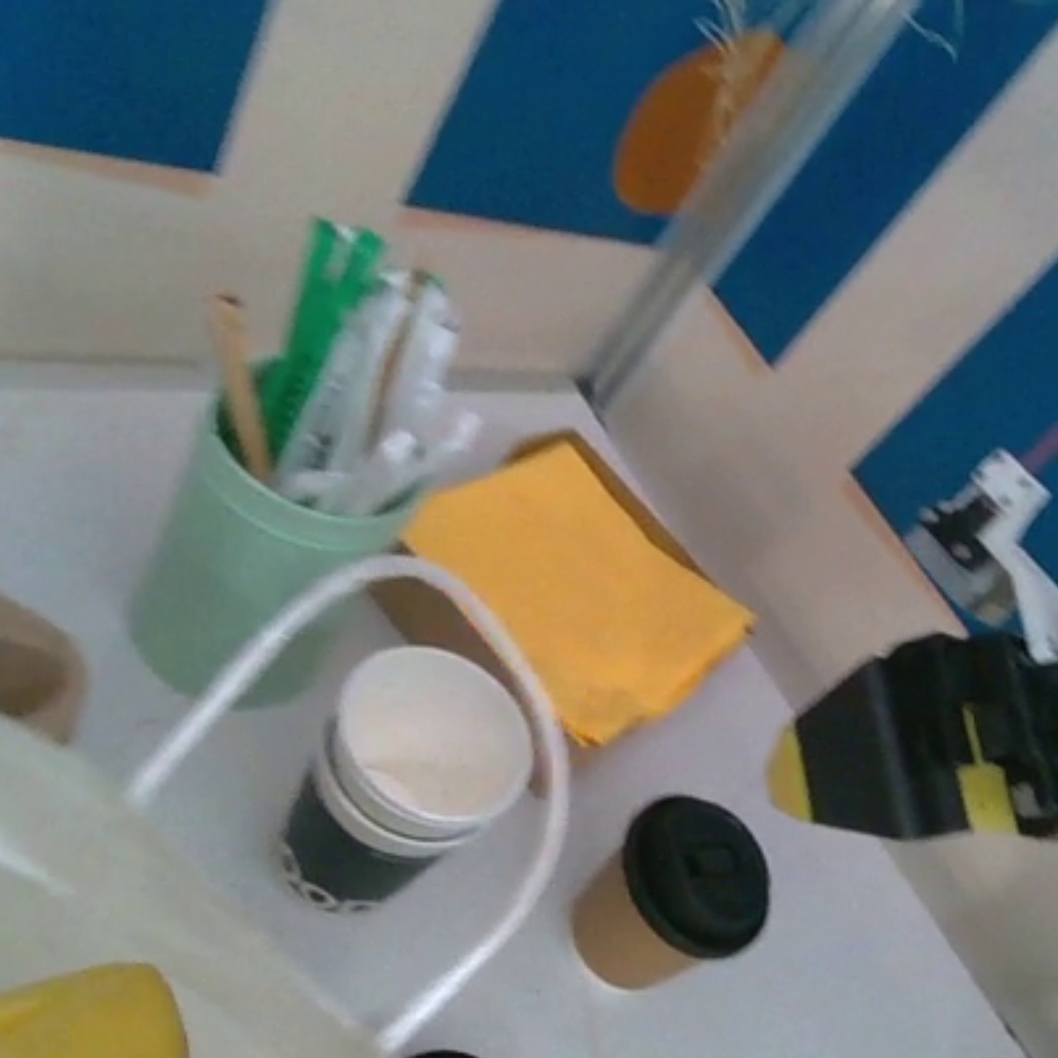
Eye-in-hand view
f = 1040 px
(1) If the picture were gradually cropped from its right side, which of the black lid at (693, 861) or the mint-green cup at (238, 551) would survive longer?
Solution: The mint-green cup.
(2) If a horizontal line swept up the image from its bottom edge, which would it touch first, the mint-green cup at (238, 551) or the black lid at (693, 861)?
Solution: The black lid.
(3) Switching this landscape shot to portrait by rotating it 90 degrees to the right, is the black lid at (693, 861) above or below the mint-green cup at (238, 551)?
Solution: Below.
